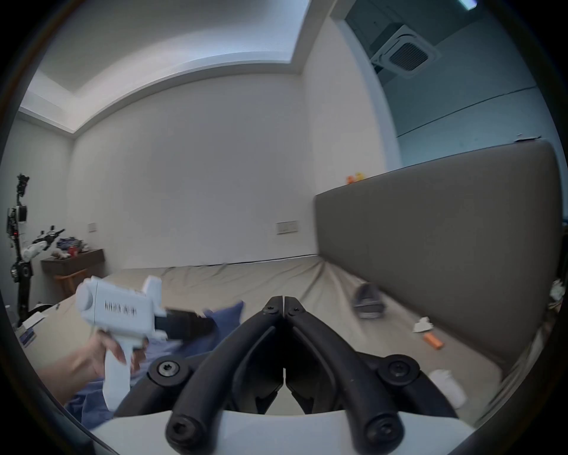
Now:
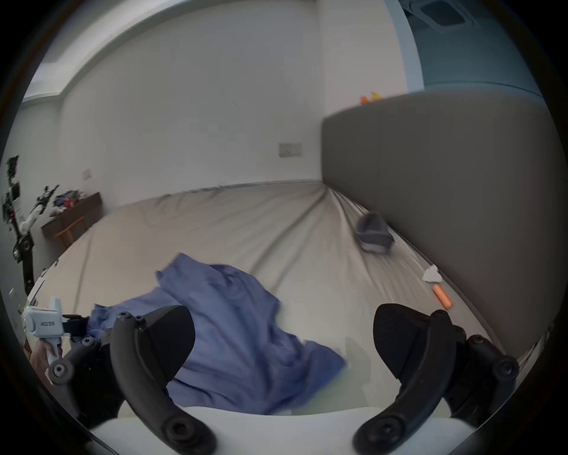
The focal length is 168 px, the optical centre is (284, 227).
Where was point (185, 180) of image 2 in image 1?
[190, 254]
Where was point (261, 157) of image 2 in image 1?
[261, 235]
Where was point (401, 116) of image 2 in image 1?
[384, 198]
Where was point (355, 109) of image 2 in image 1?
[343, 188]
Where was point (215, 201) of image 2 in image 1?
[221, 278]
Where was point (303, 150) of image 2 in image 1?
[299, 226]
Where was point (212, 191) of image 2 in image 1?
[216, 267]
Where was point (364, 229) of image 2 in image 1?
[360, 299]
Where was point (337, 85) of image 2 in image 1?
[326, 165]
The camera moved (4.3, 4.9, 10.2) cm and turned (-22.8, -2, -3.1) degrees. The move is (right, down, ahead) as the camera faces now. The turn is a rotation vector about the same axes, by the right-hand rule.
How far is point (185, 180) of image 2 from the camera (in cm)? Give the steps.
In image 1: (190, 254)
Lens distortion: too large to triangulate
Estimated depth ≈ 115.1 cm
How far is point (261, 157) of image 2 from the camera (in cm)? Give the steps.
In image 1: (261, 235)
Lens distortion: small
Corrected for the turn = (261, 235) rotated by (22.8, 2, 3.1) degrees = (267, 165)
Shift in y = 165 - 157 = 8 px, too small to triangulate
Estimated depth ≈ 117.4 cm
